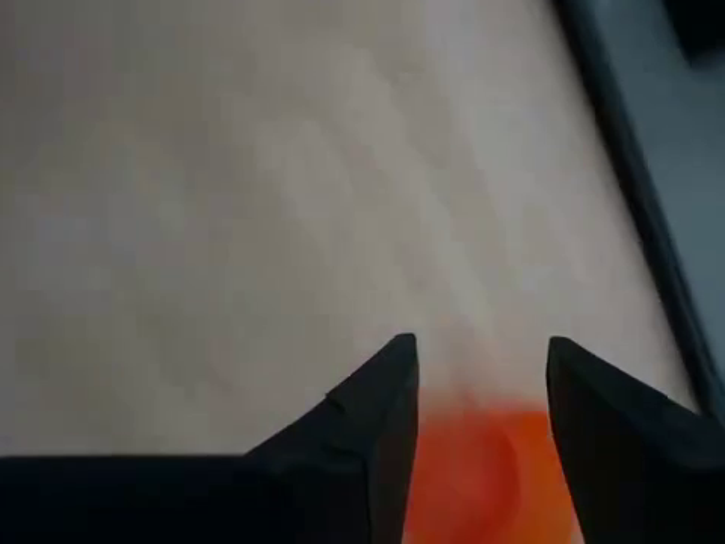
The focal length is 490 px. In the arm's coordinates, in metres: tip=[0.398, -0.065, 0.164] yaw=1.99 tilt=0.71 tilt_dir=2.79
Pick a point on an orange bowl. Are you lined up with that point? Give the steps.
Orange bowl: pixel (470, 469)
Spot straight below the gripper: (286, 345)
Gap right in the image ≈ 0.119 m
Gap up in the image ≈ -0.078 m
Image right, in the arm's axes = (cos(yaw), sin(yaw)) = (cos(1.99), sin(1.99)) = (-0.407, 0.913)
Image up, in the arm's axes = (-sin(yaw), cos(yaw)) = (-0.913, -0.407)
Move = gap right × image right + gap up × image up = 0.119 × (-0.407, 0.913) + (-0.078) × (-0.913, -0.407) = (0.023, 0.140) m
Goal = tip + move = (0.398, -0.065) + (0.023, 0.140) = (0.421, 0.075) m
Distance to move = √(0.023² + 0.140²) = 0.142 m
Lined up (within 0.02 m)? 0.142 ≥ 0.02, so no
